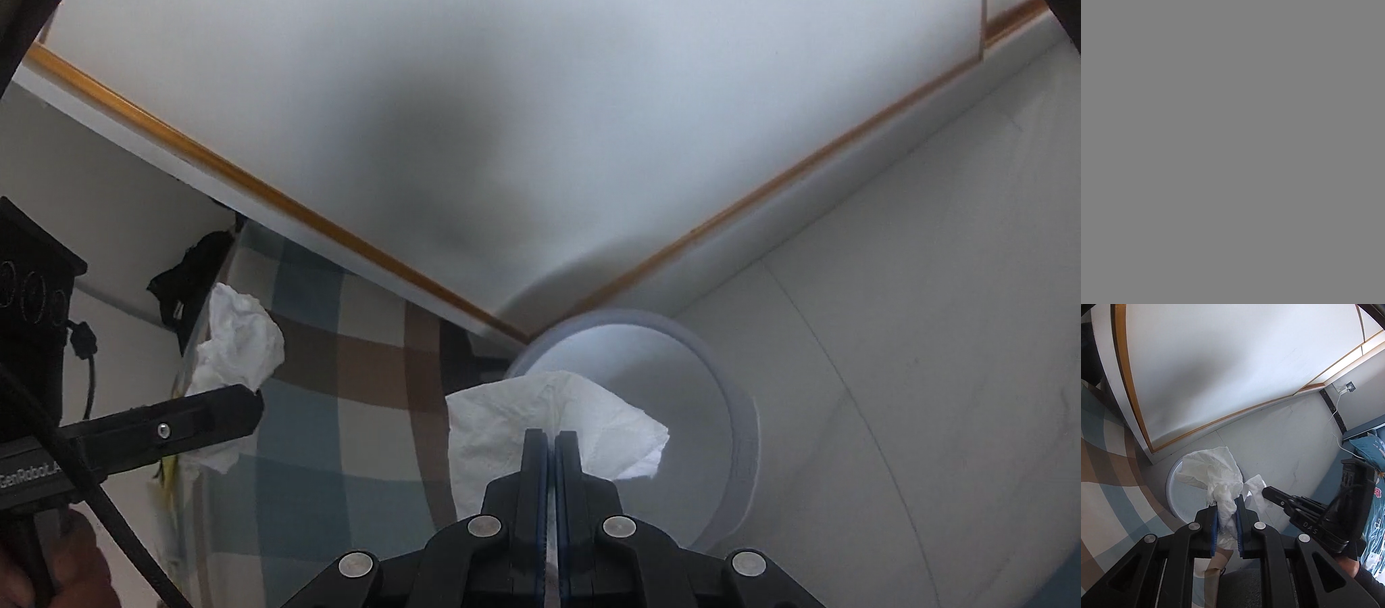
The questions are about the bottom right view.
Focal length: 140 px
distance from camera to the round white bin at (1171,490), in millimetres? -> 293 mm
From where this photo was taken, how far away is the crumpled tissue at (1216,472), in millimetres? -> 120 mm
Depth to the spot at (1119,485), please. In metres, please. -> 0.153 m
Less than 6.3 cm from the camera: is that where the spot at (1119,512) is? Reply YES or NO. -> NO
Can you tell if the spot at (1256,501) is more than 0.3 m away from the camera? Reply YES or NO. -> NO
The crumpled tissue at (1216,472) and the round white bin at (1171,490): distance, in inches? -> 8.7 in
